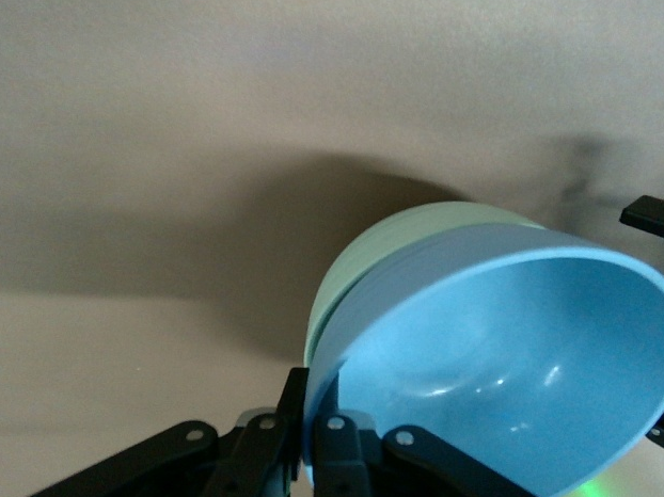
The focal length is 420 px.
What is the depth separation between the green bowl at (x=389, y=253) and the surface at (x=183, y=84), the farther of the two? I need it in centimeters.
Answer: 2.6
Relative to the camera, is the surface at (x=43, y=23) farther off than the surface at (x=447, y=144)?
Answer: No
From this vantage point, how far off is the surface at (x=382, y=196)? I need it in centimeters.
Answer: 19.9
please estimate depth for the surface at (x=431, y=36)
I need it in centimeters.
Answer: 16.3
What's the distance to the surface at (x=442, y=375) from the camera position? I need it in centimeters.
Answer: 18.6
What depth does the camera see the surface at (x=446, y=244) at? I need it in centimeters.
Answer: 11.9
What's the 3D distance the surface at (x=447, y=144) to the green bowl at (x=389, y=253)? I need it in centimeters.
Answer: 8.2
